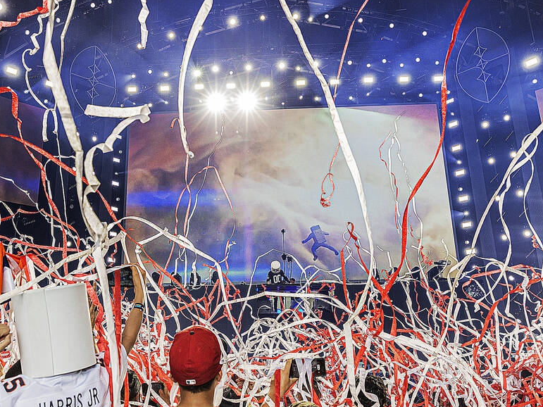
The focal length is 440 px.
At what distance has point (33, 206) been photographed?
7.96 metres

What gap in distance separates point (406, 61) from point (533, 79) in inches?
88.6

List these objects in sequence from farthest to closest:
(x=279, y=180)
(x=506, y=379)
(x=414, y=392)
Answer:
(x=279, y=180), (x=506, y=379), (x=414, y=392)

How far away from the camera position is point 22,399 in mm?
1130

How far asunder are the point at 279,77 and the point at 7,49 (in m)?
5.48

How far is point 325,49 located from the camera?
9.14 meters

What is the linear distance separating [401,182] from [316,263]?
2.84 metres

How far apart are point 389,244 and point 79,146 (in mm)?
9649

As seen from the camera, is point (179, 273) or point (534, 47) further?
point (179, 273)

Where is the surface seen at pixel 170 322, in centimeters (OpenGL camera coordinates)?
(-161, -188, -686)

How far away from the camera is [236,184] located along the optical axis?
968 centimetres

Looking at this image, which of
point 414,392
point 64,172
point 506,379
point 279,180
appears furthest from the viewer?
point 279,180

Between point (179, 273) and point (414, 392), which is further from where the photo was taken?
point (179, 273)

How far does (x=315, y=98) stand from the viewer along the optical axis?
10064 millimetres

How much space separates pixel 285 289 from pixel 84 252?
6.55m

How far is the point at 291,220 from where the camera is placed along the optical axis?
31.4 feet

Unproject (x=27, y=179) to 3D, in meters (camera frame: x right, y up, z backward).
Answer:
(-4.73, 0.47, -8.00)

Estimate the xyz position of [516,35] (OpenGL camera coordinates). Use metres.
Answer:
(4.33, 3.02, -8.32)

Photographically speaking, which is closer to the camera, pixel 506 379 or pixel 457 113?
pixel 506 379

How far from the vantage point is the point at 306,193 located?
9.71 metres

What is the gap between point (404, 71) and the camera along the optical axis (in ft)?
31.5

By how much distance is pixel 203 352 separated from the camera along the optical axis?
1.43m

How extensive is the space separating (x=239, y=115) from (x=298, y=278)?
3.84m
